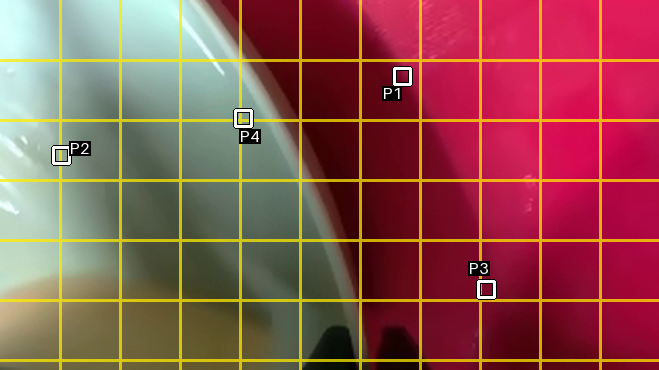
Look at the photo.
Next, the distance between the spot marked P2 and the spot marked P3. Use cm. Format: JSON {"estimate_cm": 7.1}
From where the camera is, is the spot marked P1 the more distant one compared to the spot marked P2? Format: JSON {"estimate": false}
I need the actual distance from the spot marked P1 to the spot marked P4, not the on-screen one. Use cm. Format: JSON {"estimate_cm": 2.4}
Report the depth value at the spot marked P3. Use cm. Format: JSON {"estimate_cm": 9.8}
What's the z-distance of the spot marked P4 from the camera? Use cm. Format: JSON {"estimate_cm": 9.9}
